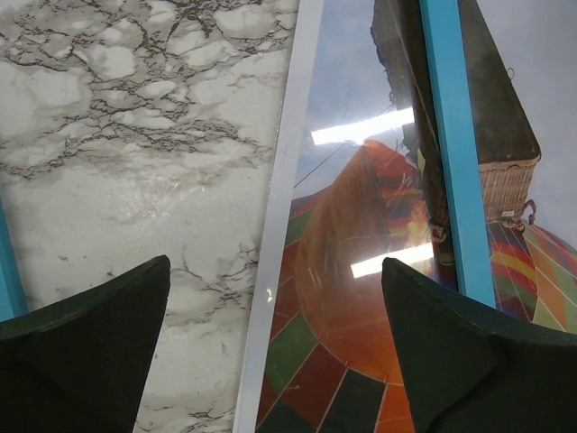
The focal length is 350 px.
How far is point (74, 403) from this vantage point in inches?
3.28

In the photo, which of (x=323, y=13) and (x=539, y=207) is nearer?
(x=323, y=13)

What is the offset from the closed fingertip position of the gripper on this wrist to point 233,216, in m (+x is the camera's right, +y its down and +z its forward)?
(-0.034, -0.022, 0.102)

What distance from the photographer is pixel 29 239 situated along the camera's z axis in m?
0.241

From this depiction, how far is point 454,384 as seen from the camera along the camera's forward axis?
0.274ft

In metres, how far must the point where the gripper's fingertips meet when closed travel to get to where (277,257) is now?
0.106

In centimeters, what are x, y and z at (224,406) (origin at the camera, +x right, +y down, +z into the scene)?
(-5.0, 13.8, 26.0)

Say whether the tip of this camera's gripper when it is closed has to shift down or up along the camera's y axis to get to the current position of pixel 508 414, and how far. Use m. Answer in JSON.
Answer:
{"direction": "down", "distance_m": 0.018}

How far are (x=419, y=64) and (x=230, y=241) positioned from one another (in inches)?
7.21

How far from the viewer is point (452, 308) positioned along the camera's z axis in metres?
0.089

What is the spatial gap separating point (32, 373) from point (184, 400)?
0.215 metres

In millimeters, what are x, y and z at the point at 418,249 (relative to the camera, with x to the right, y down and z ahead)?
(93, 21, 258)

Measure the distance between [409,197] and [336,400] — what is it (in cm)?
16.1

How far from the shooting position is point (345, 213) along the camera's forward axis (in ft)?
0.833

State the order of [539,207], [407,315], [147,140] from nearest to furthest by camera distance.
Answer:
[407,315] → [147,140] → [539,207]

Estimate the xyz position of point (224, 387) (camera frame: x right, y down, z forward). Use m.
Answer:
(-0.049, 0.123, 0.259)

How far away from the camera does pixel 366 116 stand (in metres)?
0.249

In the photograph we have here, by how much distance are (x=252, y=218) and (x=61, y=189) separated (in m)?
0.133

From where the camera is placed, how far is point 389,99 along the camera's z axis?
0.249 meters

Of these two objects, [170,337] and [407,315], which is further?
[170,337]

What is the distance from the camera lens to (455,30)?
23.0cm

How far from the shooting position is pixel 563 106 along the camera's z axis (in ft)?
0.852

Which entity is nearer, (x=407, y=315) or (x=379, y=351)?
(x=407, y=315)

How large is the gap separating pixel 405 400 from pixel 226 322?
0.148 metres

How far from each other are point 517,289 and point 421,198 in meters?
0.104

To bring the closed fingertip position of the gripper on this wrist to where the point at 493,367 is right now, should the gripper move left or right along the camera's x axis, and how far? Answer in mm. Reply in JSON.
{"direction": "right", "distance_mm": 46}

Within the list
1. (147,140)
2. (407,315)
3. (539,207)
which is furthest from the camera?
(539,207)
